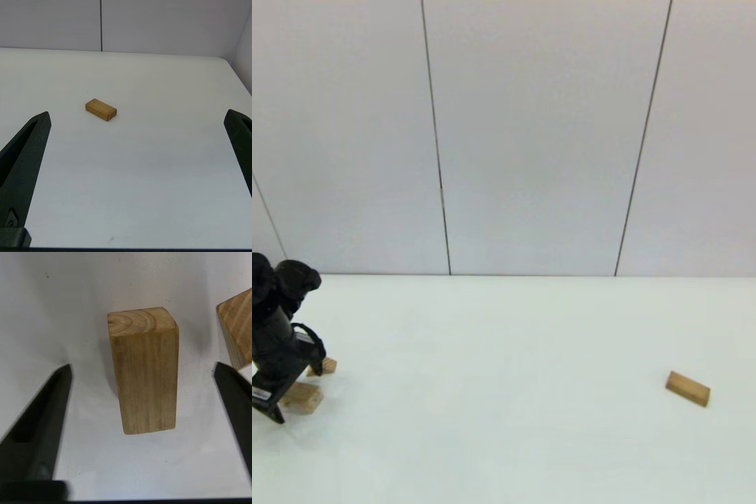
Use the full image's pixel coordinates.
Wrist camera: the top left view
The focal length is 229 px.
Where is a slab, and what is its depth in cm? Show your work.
Position in the image: (100, 110)
Edge pixels: (87, 103), (114, 116)
Size in pixels = √((114 - 87)² + (116 - 103)²) = 30 px
Actual size ≈ 6.0 cm
Depth = focal length × actual size / size in pixels = 229 × 6.0 / 30 = 45.8 cm
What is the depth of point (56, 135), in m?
0.407
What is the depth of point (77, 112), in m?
0.457
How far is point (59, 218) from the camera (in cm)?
29.0
